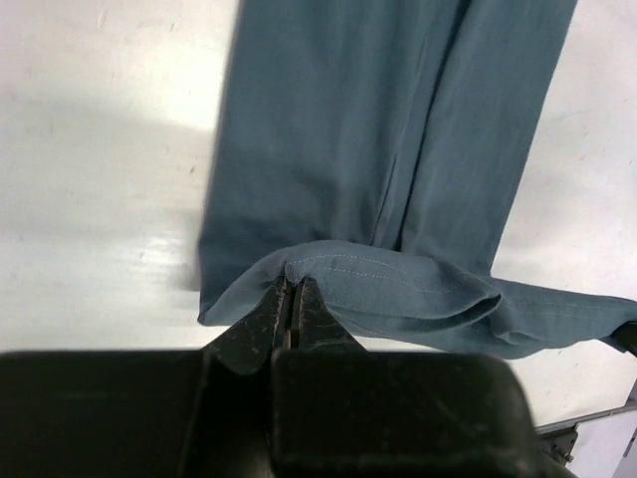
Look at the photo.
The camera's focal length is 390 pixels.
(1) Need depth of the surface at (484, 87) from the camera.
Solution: 0.28 metres or so.
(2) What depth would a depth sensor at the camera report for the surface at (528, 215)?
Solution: Approximately 0.35 metres.
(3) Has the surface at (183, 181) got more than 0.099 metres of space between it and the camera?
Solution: Yes.
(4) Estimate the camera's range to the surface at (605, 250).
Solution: I'd say 0.43 metres.
